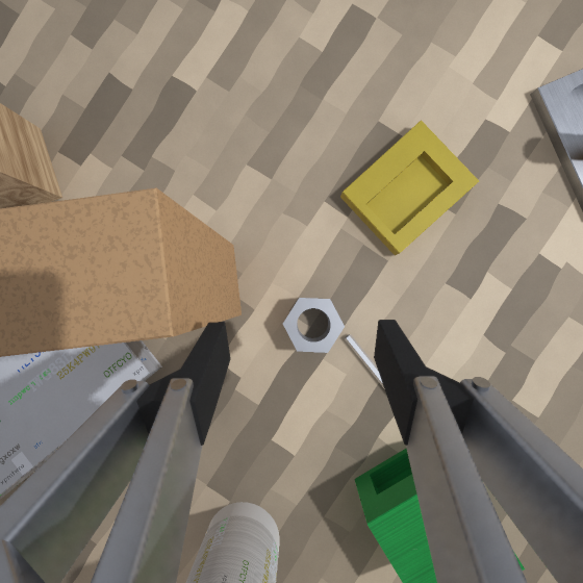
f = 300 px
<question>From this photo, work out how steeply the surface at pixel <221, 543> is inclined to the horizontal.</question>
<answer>~90°</answer>
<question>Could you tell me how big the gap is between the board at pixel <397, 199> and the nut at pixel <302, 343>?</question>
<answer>~6.1 centimetres</answer>
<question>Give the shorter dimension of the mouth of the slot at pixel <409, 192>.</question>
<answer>~3.1 centimetres</answer>
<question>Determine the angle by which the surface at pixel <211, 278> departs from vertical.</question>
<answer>~0°</answer>
